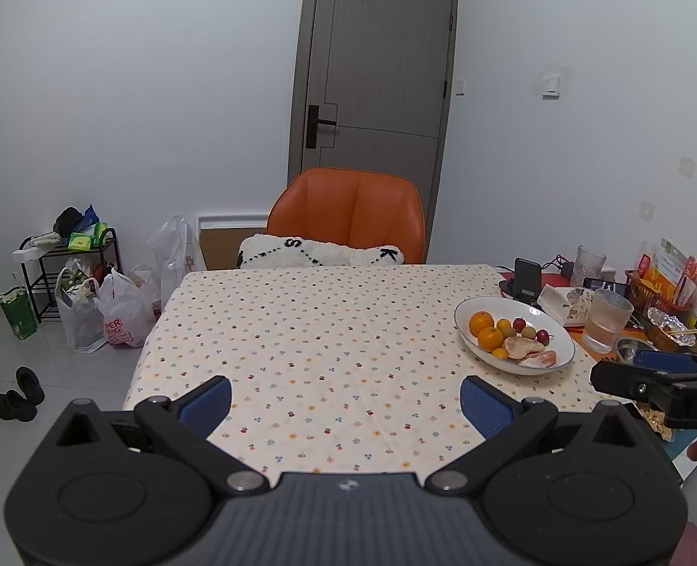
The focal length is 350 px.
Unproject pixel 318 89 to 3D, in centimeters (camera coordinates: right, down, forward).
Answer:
(-15.5, -100.4, 160.8)

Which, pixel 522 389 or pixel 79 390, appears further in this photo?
pixel 79 390

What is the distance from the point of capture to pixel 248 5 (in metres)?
1.315

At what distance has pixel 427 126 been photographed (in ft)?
5.990

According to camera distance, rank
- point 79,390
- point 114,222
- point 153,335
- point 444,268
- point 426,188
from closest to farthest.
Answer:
1. point 153,335
2. point 444,268
3. point 79,390
4. point 114,222
5. point 426,188

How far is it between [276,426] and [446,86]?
2.007m

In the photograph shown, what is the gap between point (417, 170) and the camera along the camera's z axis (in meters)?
1.930

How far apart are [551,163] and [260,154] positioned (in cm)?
138.1

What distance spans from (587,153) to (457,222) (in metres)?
0.919

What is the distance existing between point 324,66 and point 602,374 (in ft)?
6.070

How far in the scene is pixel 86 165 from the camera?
143.2cm

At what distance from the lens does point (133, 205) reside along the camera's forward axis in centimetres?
161.8

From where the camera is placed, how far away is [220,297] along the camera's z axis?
581 millimetres

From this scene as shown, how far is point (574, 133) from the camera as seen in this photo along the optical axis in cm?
96.9

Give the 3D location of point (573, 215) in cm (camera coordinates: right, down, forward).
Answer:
(79.5, -24.8, 103.4)

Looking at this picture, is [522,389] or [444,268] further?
[444,268]

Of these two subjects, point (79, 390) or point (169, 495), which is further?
point (79, 390)

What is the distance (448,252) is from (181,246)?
143.0cm

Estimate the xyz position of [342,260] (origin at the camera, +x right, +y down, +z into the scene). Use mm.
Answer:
(-18, -63, 970)

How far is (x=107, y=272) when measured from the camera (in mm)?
1521

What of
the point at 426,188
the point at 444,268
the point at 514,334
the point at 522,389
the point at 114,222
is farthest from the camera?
the point at 426,188

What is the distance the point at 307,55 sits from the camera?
4.951ft

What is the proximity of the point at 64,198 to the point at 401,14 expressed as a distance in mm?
2147
